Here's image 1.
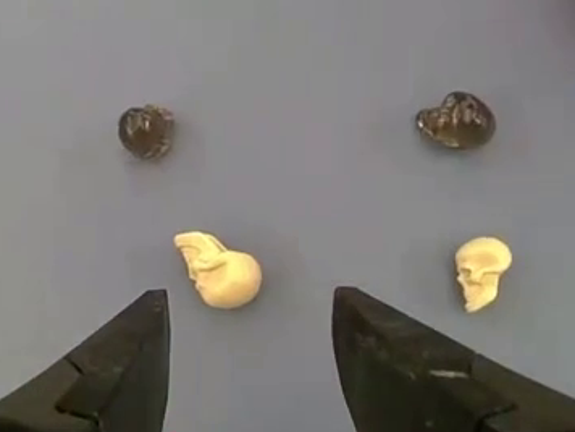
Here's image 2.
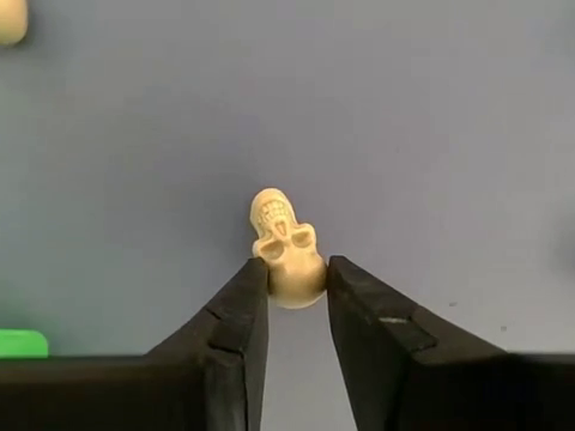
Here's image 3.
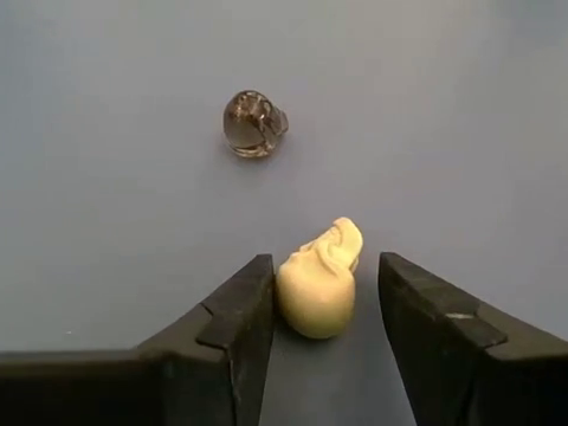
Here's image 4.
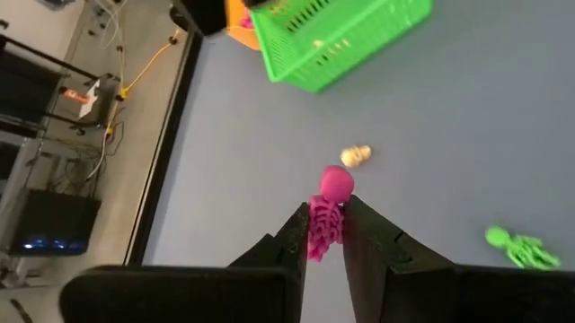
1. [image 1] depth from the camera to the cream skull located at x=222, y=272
6.8 inches
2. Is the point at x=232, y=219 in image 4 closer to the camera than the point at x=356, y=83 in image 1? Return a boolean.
False
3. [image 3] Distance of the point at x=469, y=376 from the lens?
2.5 inches
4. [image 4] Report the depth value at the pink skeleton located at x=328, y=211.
3.9 inches
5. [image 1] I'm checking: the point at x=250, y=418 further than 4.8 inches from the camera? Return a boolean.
True
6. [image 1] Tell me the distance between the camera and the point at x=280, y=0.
8.7 inches
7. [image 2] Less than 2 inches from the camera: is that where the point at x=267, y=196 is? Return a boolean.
False
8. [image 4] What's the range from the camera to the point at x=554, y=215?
6.5 inches
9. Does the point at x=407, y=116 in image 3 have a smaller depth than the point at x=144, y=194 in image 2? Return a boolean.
False
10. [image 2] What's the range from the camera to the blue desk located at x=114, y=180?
4.2 inches
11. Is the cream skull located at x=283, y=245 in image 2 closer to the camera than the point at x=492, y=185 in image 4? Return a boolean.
True
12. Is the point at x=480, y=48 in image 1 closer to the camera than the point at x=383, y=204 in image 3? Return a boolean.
False
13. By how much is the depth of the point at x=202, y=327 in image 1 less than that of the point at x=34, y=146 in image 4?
93.6 inches
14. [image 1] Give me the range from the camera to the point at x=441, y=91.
8.2 inches
